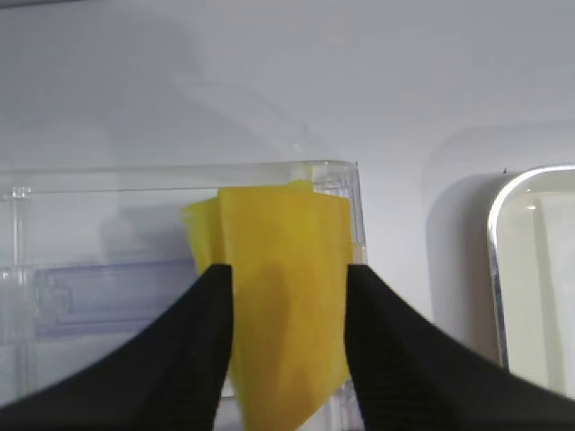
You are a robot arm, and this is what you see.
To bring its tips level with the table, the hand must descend 10 centimeters.
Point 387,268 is 0 centimeters above the table.
